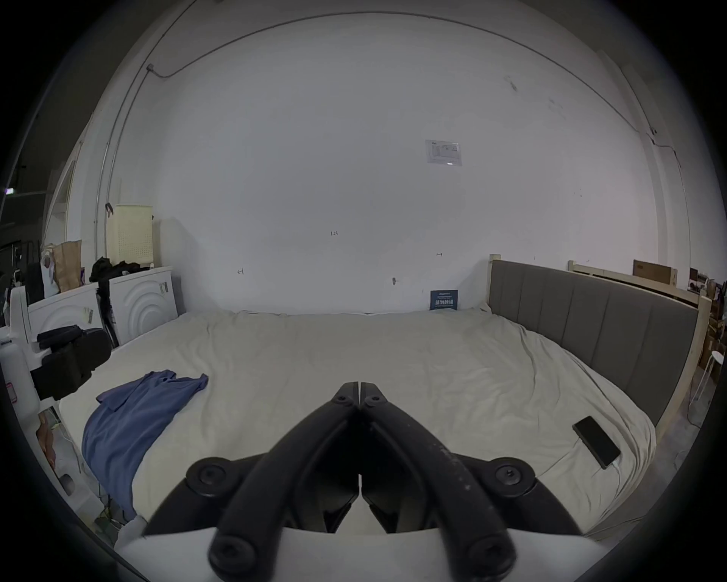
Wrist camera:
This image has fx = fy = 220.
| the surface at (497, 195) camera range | 111 cm. |
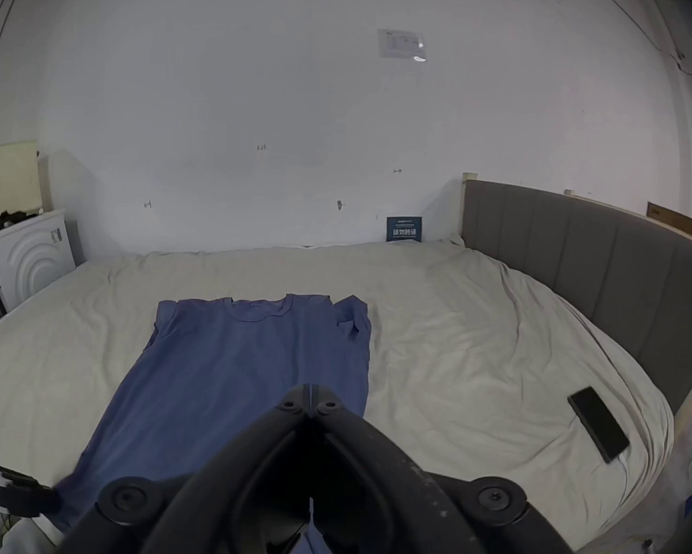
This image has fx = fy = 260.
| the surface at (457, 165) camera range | 115 cm. |
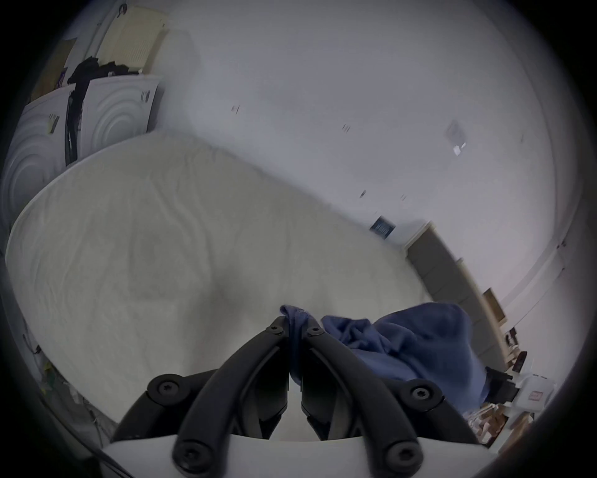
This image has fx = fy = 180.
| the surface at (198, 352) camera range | 25 cm. |
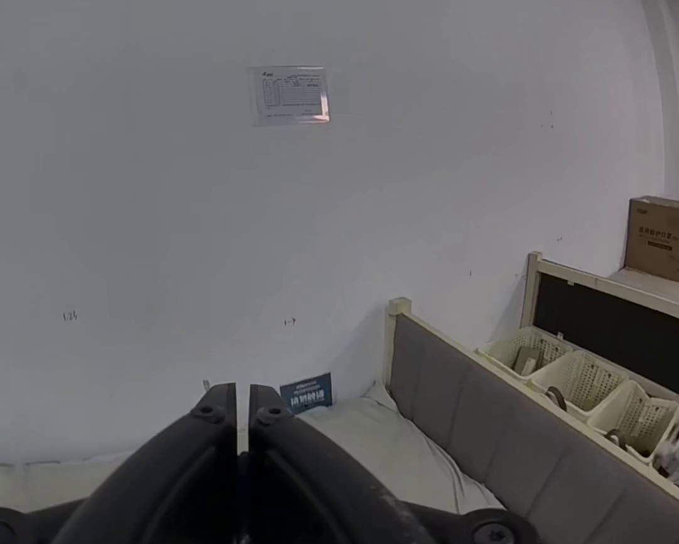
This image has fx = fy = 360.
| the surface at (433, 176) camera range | 116 cm. |
